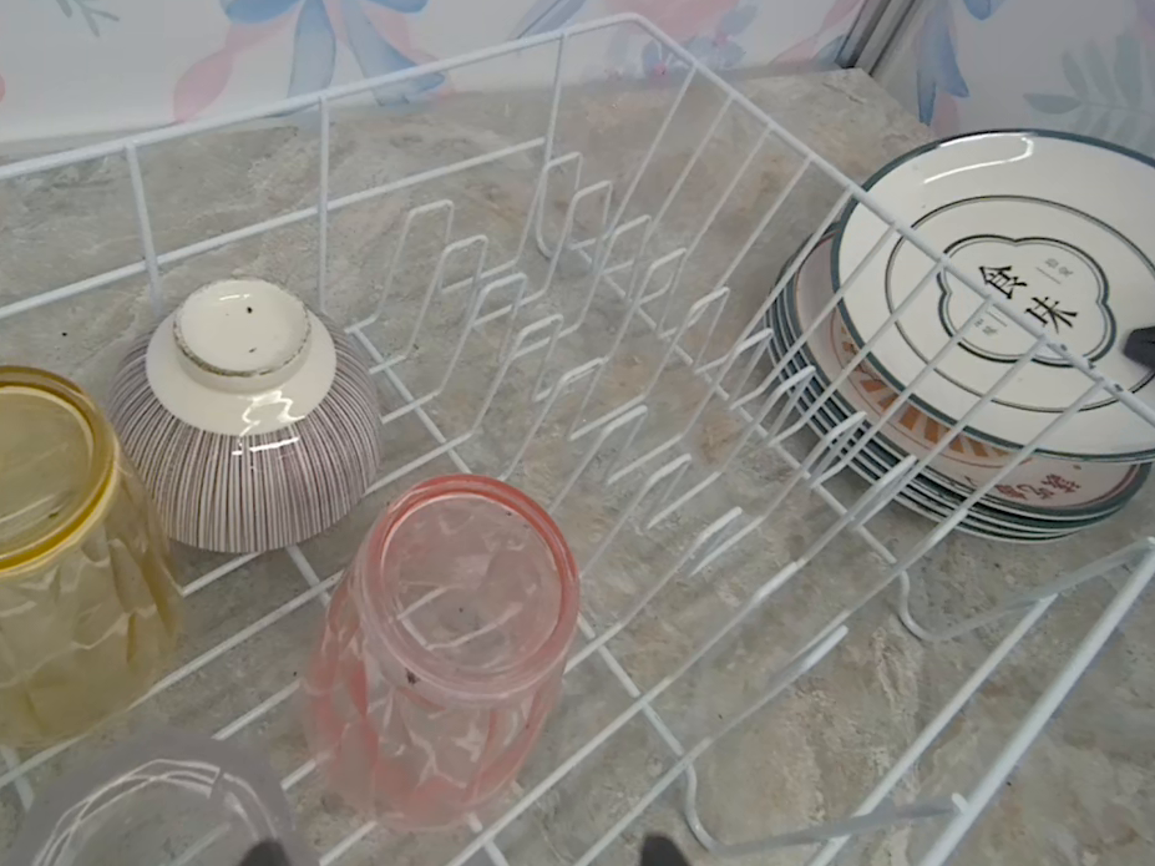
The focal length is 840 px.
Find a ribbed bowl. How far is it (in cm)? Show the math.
Location: (242, 435)
Edge pixels: (185, 296), (313, 536)
Size in pixels = √((313 − 185)² + (536 − 296)²) = 272 px
Physical size ≈ 9.6 cm
Distance = focal length × physical size ÷ size in pixels = 840 × 9.6 ÷ 272 = 29.6 cm
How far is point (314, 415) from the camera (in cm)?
30.9
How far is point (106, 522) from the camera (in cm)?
22.9
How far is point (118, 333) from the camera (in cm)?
40.3
